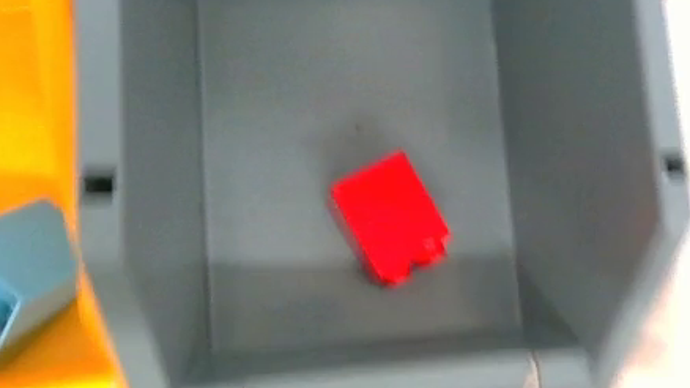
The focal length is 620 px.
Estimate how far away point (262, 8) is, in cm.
26.1
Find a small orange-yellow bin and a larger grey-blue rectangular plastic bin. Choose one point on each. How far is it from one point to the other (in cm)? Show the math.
Small orange-yellow bin: pixel (0, 106), depth: about 23.5 cm
Larger grey-blue rectangular plastic bin: pixel (140, 153), depth: about 15.5 cm
Difference in the image plane: about 9.9 cm
Depth difference = 23.5 - 15.5 = 8.0 cm
Distance = sqrt(difference in the image plane^2 + depth difference^2) = sqrt(9.9^2 + 8.0^2) = 12.7 cm
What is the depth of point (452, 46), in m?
0.278
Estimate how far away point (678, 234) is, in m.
0.165
